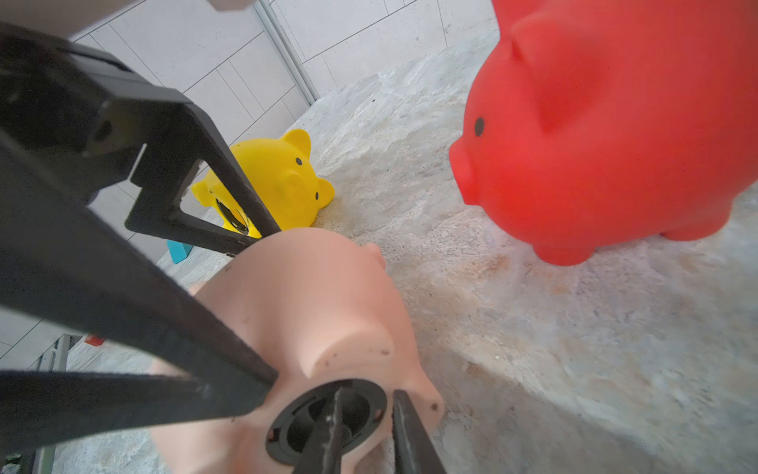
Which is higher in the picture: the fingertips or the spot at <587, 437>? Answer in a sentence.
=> In the picture, the fingertips appear higher than the spot at <587, 437>.
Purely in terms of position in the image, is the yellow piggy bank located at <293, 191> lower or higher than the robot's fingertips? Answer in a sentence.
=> The yellow piggy bank located at <293, 191> is higher in the image.
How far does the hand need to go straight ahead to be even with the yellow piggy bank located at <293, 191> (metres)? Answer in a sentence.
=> To be level with the yellow piggy bank located at <293, 191>, the gripper must still advance 0.189 metres.
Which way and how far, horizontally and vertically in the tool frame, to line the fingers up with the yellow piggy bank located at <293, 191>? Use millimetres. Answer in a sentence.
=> The alignment correction needed for the yellow piggy bank located at <293, 191> in the gripper's frame is 73 millimetres to the left and 21 millimetres up.
